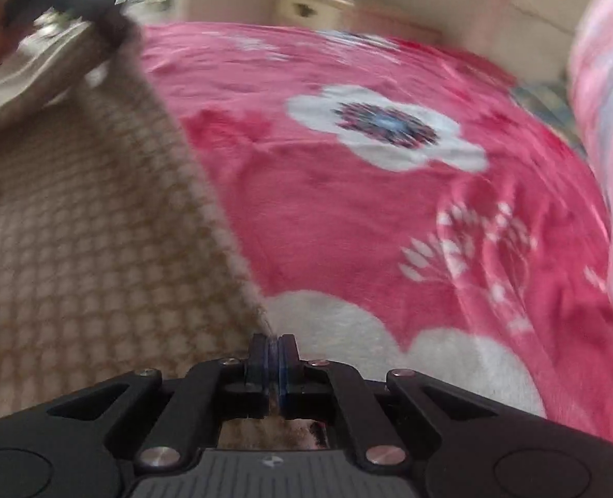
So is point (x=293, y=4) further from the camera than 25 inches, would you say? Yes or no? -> yes
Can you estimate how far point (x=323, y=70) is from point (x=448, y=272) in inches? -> 15.9
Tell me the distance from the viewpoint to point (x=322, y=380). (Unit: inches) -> 3.6
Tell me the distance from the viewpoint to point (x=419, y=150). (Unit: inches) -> 14.8
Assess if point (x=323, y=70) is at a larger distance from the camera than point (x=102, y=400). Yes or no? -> yes
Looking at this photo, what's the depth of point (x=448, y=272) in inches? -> 9.6
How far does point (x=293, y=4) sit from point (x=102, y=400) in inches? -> 57.2
